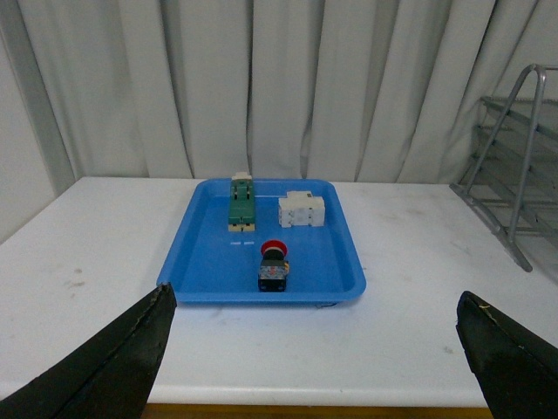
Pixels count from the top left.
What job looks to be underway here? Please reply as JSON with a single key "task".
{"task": "picking up or arranging small parts on a table"}

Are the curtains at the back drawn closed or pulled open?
Drawn closed

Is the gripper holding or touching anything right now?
No, the gripper isn't holding or touching anything.

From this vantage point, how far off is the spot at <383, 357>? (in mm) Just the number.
383

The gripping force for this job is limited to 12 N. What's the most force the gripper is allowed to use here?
12 N

